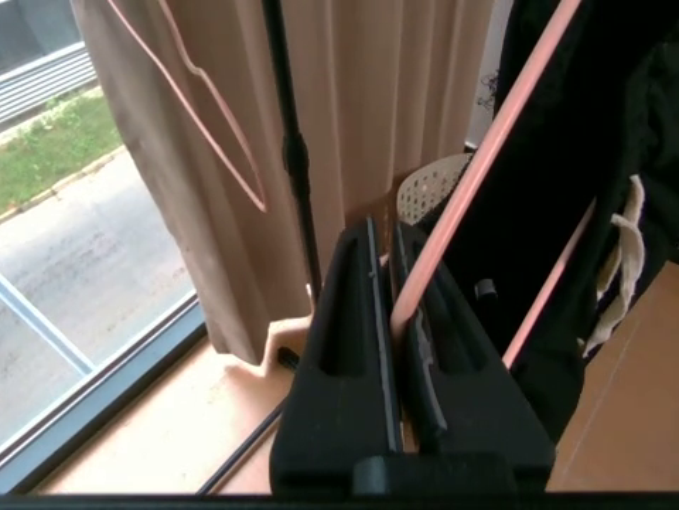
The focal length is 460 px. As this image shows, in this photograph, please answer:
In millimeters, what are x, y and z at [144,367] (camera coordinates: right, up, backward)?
(-589, -339, -1395)

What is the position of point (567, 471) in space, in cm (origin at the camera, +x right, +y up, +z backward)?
(57.2, -54.2, -113.8)

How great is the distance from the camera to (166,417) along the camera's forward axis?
1.328 m

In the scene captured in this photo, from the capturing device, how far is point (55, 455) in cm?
123.7

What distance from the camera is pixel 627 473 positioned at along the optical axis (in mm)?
1124

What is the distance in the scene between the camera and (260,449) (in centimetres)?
122.6

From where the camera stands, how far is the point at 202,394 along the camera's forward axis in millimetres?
1368

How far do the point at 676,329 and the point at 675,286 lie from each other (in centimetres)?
17.8

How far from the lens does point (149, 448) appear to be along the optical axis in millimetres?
1270

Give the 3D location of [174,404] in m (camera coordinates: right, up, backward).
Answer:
(-0.486, -0.438, -1.354)

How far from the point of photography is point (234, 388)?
1.369 metres

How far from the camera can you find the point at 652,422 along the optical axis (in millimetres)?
1203

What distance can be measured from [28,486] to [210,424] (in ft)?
1.533

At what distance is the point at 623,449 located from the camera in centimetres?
116.4

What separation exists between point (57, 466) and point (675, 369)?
5.749 ft

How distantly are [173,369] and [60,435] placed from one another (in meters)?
0.333
